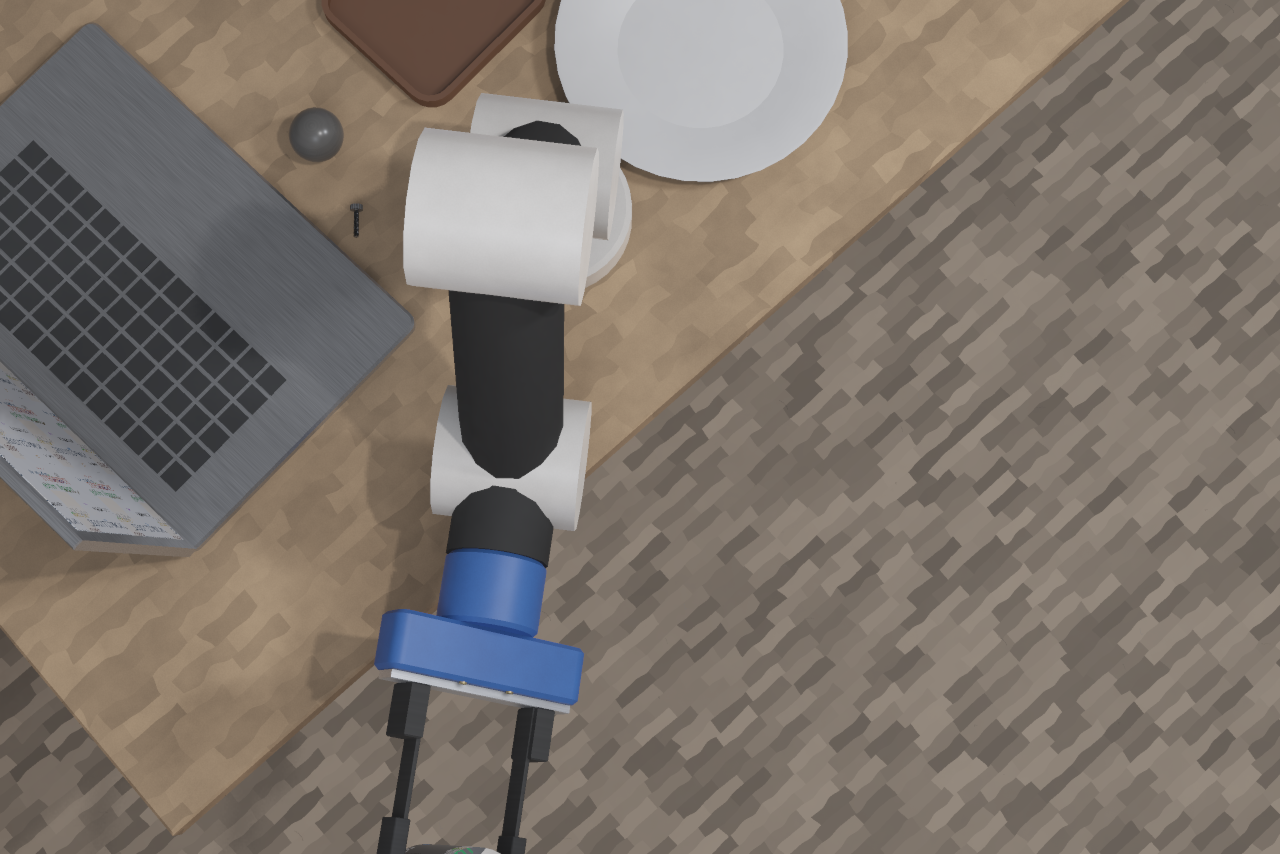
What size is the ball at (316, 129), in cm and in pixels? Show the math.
Real size ~ 3.9 cm
Edge pixels: (316, 107), (316, 161)
Size in the image = 161 - 107 = 54 px
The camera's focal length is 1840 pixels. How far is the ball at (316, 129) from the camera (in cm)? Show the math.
Depth = focal length * real size / size in the image = 1840 * 3.9 / 54 = 132.9 cm
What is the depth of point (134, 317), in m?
1.33
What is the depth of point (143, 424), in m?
1.31
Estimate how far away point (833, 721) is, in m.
2.14
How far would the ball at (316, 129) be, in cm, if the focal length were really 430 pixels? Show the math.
Depth = focal length * real size / size in the image = 430 * 3.9 / 54 = 31.1 cm
